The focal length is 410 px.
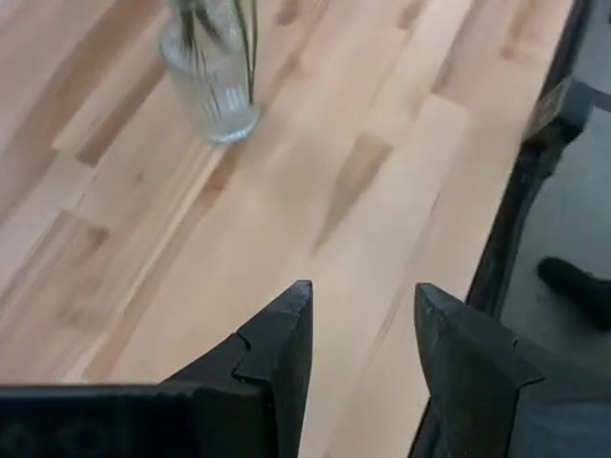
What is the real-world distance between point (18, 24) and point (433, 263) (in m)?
0.432

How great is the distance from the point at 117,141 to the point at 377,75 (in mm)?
236

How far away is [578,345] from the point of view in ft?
3.622

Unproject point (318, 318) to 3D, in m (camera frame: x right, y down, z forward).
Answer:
(0.011, 0.067, 0.309)

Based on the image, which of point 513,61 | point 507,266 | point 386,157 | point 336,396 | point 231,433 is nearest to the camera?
point 231,433

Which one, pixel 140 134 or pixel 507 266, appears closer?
pixel 507 266

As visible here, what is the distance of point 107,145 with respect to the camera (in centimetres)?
35.5

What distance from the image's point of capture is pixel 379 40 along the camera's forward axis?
0.392 meters

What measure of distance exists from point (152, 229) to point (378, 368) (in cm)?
20.4

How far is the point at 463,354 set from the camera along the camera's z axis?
0.239ft

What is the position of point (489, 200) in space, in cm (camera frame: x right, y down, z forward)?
(15.6, -2.4, 34.0)

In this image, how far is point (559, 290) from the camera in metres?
1.153

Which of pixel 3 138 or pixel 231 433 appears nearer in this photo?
pixel 231 433

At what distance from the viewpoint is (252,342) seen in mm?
73

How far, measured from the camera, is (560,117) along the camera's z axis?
305mm

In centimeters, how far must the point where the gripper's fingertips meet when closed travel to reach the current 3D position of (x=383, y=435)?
21.8

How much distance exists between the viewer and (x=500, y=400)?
61 millimetres

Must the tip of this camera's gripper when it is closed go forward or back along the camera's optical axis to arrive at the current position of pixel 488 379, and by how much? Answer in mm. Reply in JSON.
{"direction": "back", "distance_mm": 44}

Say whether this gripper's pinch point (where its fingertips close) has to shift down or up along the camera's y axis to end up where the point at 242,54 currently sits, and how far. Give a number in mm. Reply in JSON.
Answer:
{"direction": "up", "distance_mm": 142}

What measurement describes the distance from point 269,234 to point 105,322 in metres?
0.136

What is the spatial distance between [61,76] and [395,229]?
0.322m

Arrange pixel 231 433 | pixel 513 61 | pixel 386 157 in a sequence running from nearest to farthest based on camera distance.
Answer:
pixel 231 433 < pixel 386 157 < pixel 513 61

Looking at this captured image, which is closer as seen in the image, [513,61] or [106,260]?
[106,260]

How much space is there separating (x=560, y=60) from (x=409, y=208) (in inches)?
8.95

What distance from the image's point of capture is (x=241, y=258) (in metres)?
0.324

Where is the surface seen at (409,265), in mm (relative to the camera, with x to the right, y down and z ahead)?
(83, 29, 322)

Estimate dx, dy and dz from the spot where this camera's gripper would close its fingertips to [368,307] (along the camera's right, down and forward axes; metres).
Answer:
(0.031, 0.040, 0.203)
